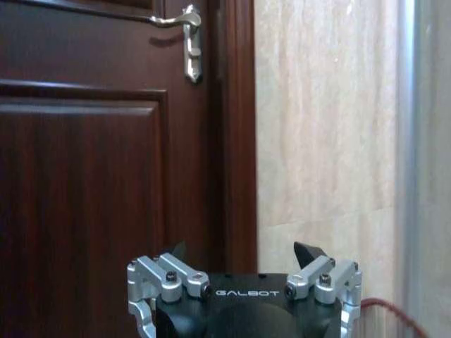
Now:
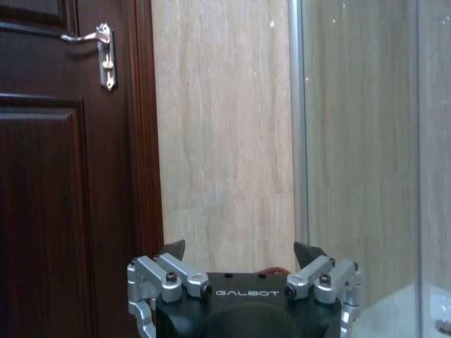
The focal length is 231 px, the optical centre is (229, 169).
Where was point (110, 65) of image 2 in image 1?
[197, 53]
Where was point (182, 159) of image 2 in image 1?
[278, 165]
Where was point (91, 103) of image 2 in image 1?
[174, 96]
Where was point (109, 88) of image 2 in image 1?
[194, 79]
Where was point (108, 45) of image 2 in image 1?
[196, 28]
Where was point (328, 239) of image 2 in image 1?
[434, 267]
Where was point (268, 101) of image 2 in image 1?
[372, 97]
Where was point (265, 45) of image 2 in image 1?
[371, 29]
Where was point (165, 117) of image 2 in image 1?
[262, 115]
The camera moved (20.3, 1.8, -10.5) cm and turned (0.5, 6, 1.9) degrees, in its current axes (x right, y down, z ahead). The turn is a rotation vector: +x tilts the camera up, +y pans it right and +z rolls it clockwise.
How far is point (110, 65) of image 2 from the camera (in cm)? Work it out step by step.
Match in image 1: (197, 53)
Lens distortion: small, but non-square pixels can throw off triangulation
Estimated depth ≈ 68.9 cm
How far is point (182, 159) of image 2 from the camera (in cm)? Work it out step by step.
Match in image 1: (278, 165)
Lens distortion: small
With the camera's turn undone = (278, 165) rotated by (-0.5, -6, -1.9) degrees = (253, 166)
Disparity in x = 253 - 182 = 71 px
Pixels from centre = 253 - 229 = 24 px
Depth = (focal length × move right - pixels from centre × move ahead) / disparity = (231 × 20.3 - 24 × (-10.5)) / 71 = (4689.3 - (-252)) / 71 = 4941.3 / 71 = 69.6 cm
